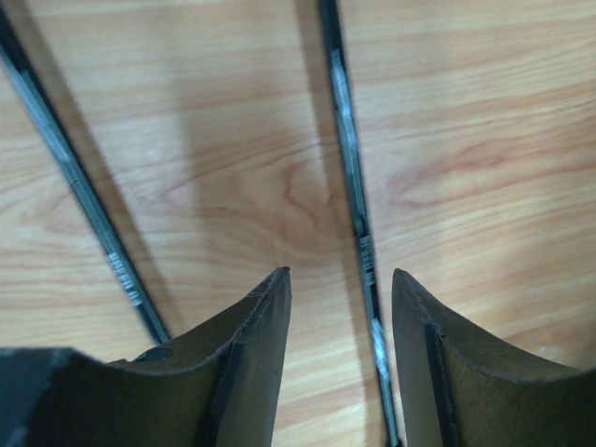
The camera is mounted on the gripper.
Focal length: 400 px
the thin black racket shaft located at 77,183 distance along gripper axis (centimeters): 0.6
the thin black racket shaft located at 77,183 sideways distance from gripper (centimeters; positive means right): -7.9
